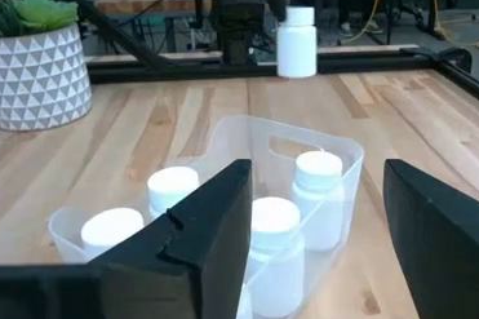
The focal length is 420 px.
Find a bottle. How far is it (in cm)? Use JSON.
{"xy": [276, 242], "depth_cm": 25.1}
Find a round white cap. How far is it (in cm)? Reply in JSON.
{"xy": [319, 165], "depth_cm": 31.7}
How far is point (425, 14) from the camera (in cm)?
432.2
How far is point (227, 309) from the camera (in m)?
0.080
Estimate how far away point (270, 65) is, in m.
0.756
